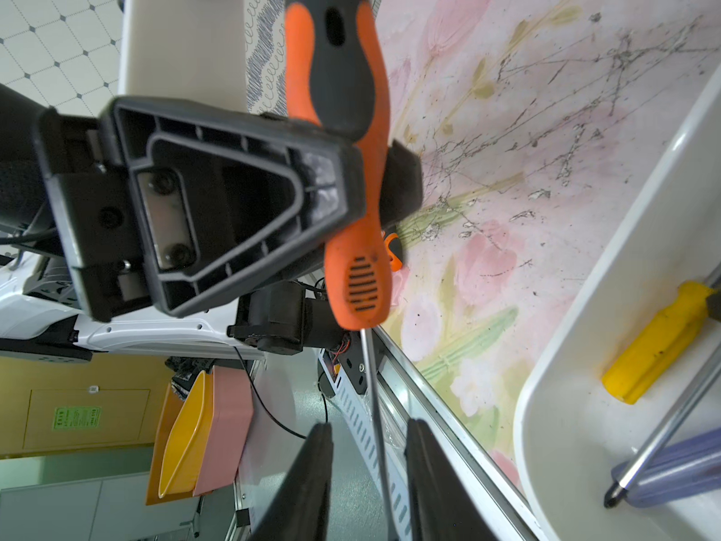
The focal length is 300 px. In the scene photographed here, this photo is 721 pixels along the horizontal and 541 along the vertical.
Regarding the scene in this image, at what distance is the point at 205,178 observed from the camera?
0.10 metres

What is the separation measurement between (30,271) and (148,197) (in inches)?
9.19

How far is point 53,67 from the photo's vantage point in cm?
44.6

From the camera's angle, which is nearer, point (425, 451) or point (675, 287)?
point (425, 451)

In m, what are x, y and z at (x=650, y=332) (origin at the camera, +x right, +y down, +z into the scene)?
(0.156, 0.031, 0.161)

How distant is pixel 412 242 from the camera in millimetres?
363

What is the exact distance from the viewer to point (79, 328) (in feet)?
1.15

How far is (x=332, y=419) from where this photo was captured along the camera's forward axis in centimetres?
43.6

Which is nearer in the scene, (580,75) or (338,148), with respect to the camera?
(338,148)

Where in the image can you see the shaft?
(376, 413)

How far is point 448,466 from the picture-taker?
0.07m

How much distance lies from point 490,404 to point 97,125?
28.4 centimetres

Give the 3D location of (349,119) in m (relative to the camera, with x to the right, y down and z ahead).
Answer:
(-0.003, -0.036, 0.077)

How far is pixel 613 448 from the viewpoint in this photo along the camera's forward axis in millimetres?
179

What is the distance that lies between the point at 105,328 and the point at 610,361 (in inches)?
18.56

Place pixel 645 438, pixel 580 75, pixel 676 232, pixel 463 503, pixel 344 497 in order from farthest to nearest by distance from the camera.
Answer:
pixel 344 497, pixel 580 75, pixel 645 438, pixel 676 232, pixel 463 503

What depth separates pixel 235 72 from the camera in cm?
11.8

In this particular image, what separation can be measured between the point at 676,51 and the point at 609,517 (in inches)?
10.11
